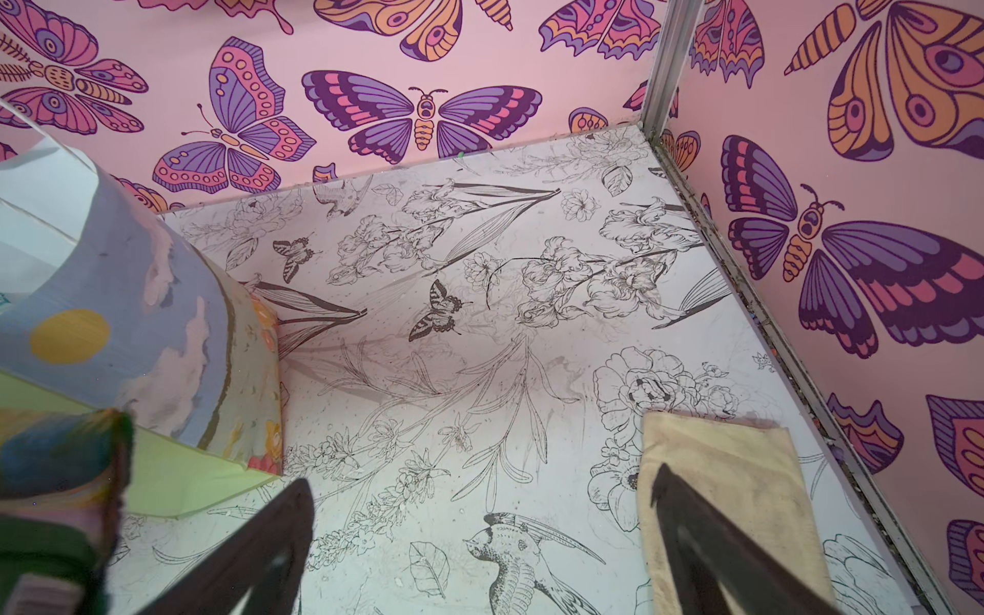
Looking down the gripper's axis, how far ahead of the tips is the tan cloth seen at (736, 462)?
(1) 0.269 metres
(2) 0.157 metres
(2)

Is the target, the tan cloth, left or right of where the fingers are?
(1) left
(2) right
(2)

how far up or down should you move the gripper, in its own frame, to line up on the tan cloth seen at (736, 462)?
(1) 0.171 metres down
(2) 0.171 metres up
(1)

